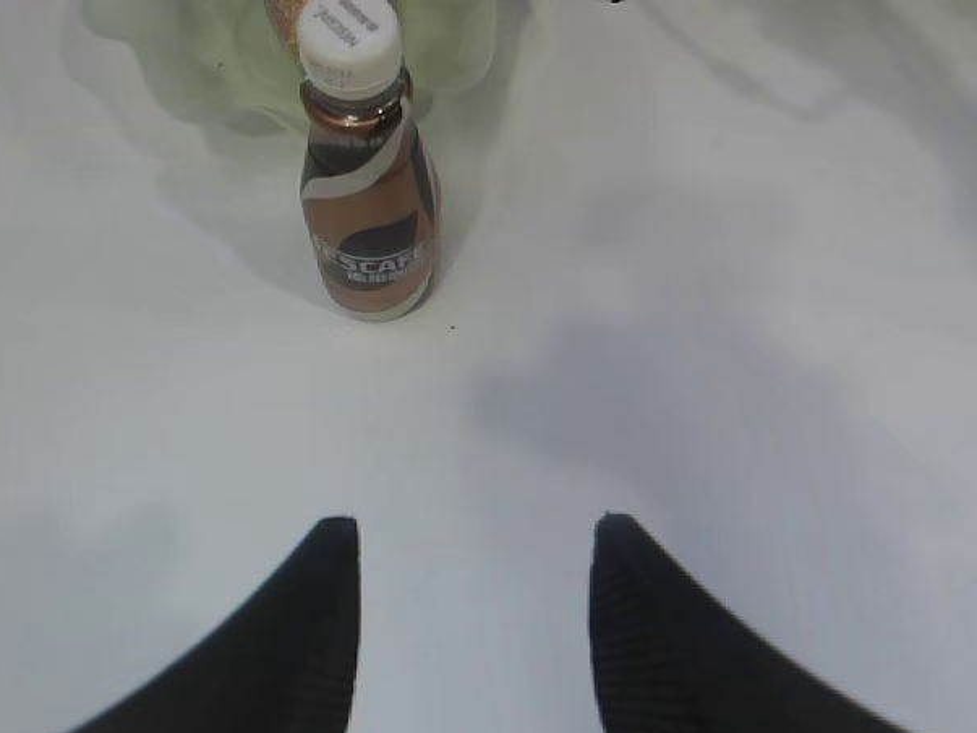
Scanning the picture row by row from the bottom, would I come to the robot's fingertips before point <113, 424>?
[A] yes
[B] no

A

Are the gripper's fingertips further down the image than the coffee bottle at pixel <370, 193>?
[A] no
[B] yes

B

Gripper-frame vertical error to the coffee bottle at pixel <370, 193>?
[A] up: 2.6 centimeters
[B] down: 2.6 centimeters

A

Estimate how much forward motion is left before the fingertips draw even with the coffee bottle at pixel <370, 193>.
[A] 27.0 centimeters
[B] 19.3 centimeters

B

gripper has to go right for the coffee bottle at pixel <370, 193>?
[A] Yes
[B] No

B

